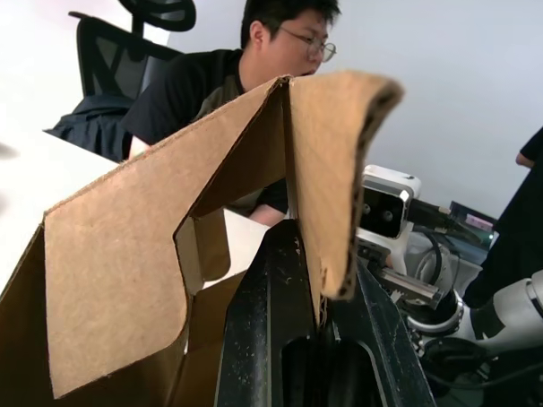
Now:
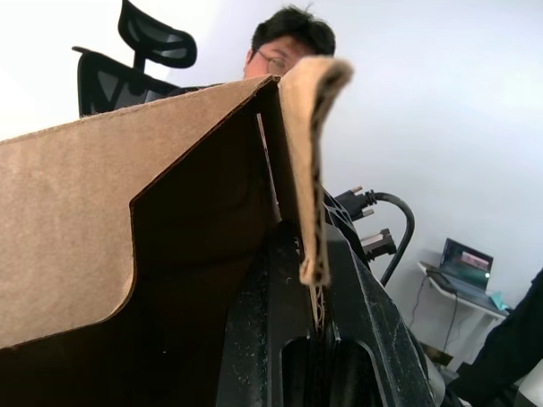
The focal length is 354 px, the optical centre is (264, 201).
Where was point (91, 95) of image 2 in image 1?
[91, 62]
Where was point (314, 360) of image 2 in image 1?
on the gripper
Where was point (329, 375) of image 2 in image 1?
on the gripper
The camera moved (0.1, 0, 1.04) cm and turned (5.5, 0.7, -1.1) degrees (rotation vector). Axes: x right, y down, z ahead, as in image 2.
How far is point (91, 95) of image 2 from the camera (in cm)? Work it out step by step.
In image 1: (91, 62)
Lens distortion: small
Without the rotation = (91, 62) rotated by (-5.5, -0.7, 1.1) degrees = (94, 96)
Parallax in x = 94 - 91 = 3 px, too small to triangulate
Estimated depth ~ 97.3 cm
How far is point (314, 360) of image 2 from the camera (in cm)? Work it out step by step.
In image 1: it moves with the camera, so can't triangulate
Estimated depth ~ 6.4 cm
